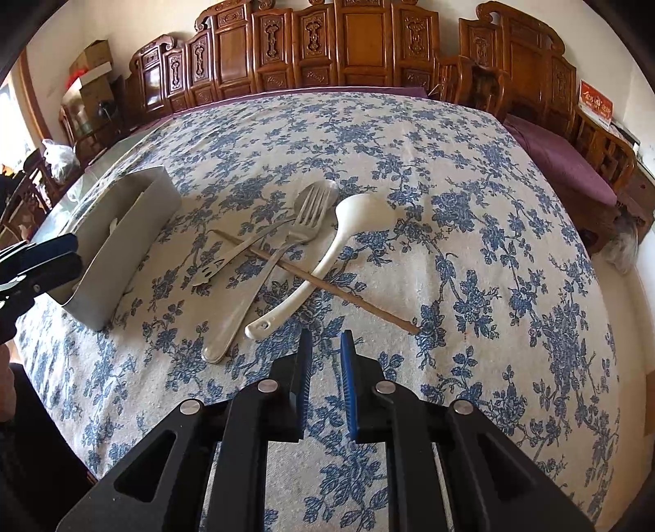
Prompt: From this vantage point, how far off is the spot at pixel (284,62)? Answer in cm.
Response: 91.1 centimeters.

Prompt: I need the actual distance from the spot at pixel (142,167) to the spot at pixel (286,475), not the on-screen one. Answer in cm.
Response: 56.6 centimeters.

Prompt: Which of the spot at pixel (132,131) and the spot at pixel (413,181) is at the greater distance from the camera?
Response: The spot at pixel (132,131).

Prompt: How far apart, point to point, are the spot at pixel (413,181) and the spot at pixel (132,131)? Answer in cm.
Response: 196.5 centimeters.

Prompt: Give me the depth of the spot at pixel (315,271). Answer in cm.
Response: 19.4 centimeters.

Prompt: Determine whether the spot at pixel (299,59) or the spot at pixel (286,475) is closer to the camera.
Response: The spot at pixel (286,475).

